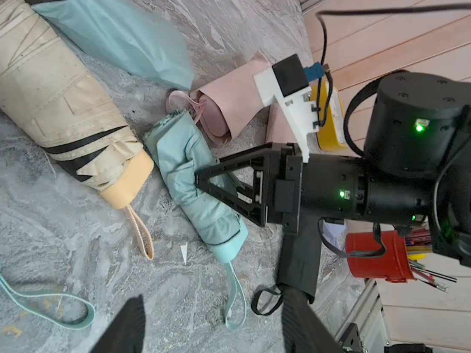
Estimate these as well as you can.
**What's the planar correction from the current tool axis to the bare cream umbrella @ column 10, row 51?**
Left 12.5 centimetres, then up 5.6 centimetres.

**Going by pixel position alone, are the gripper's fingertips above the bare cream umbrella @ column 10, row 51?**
No.

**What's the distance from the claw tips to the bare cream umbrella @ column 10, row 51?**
Roughly 18.2 centimetres.

